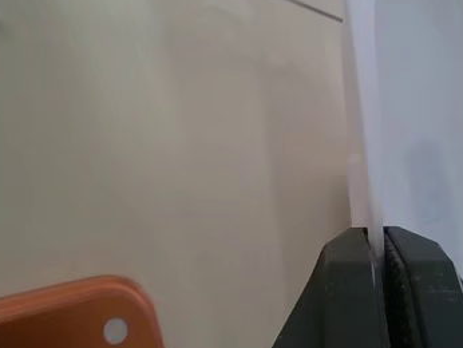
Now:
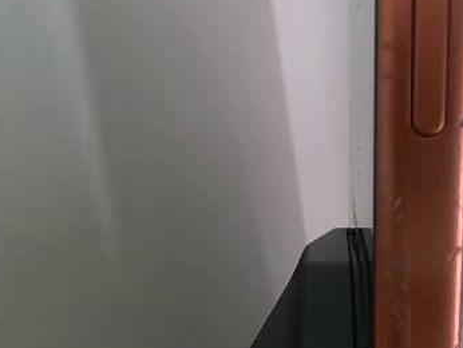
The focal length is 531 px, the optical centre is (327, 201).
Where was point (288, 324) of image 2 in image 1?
on the gripper
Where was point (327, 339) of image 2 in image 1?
on the gripper
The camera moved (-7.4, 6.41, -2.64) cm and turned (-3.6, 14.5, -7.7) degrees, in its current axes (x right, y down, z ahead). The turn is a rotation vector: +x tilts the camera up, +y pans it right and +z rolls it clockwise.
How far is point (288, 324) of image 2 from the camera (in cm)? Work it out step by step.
Match in image 1: it moves with the camera, so can't triangulate
Estimated depth ≈ 7.0 cm
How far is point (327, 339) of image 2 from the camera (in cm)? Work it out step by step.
Match in image 1: it moves with the camera, so can't triangulate
Estimated depth ≈ 6.8 cm
